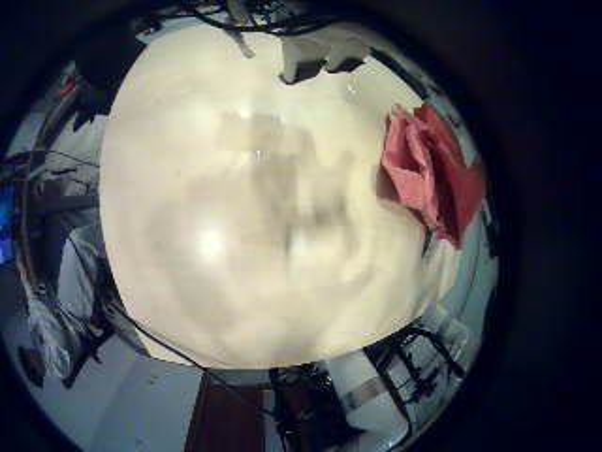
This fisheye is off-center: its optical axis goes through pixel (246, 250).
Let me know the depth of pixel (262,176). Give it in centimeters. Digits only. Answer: 12.9
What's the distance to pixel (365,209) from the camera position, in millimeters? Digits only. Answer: 133
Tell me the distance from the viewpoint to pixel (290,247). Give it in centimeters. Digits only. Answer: 14.8
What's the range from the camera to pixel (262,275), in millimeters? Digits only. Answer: 157
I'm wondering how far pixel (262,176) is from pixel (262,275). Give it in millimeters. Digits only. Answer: 107
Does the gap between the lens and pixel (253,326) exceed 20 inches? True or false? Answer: false
